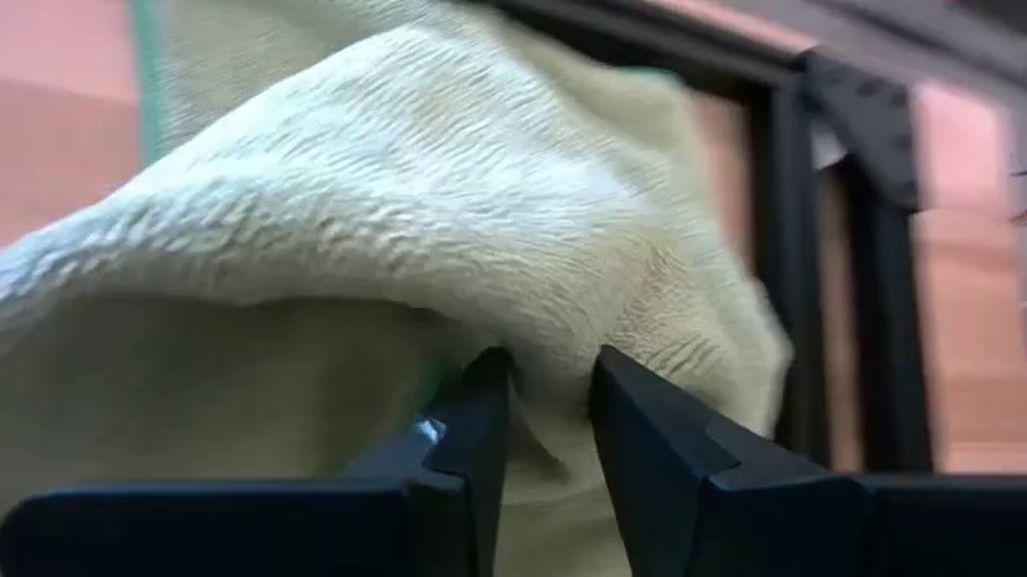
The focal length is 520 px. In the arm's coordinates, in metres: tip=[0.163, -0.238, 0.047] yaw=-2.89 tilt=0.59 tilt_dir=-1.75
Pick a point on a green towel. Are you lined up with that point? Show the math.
Green towel: pixel (544, 356)
Going straight down, the gripper lands at: (560, 375)
Gap right in the picture ~ -0.006 m
Gap up in the picture ~ 0.004 m
Picture right, in the arm's axes = (cos(yaw), sin(yaw)) = (cos(-2.89), sin(-2.89)) = (-0.969, -0.249)
Picture up, in the arm's axes = (-sin(yaw), cos(yaw)) = (0.249, -0.969)
Move = gap right * picture right + gap up * picture up = -0.006 * (-0.969, -0.249) + 0.004 * (0.249, -0.969) = (0.007, -0.002) m
Target = tip + move = (0.163, -0.238) + (0.007, -0.002) = (0.170, -0.240) m
Length of the move = sqrt(0.007**2 + (-0.002)**2) = 0.007 m
Lined up (within 0.02 m)? 0.007 < 0.02, so yes
